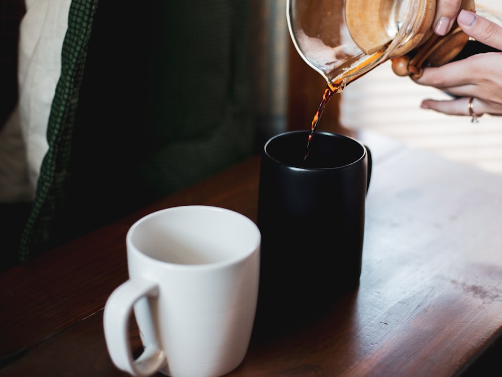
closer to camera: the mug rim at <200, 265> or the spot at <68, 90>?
The mug rim at <200, 265> is the nearer one.
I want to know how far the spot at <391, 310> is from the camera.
Somewhere near 67.1cm.
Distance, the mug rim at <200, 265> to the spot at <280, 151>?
16.5cm
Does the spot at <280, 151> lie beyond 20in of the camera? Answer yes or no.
Yes
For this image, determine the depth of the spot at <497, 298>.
Close to 68.9cm.
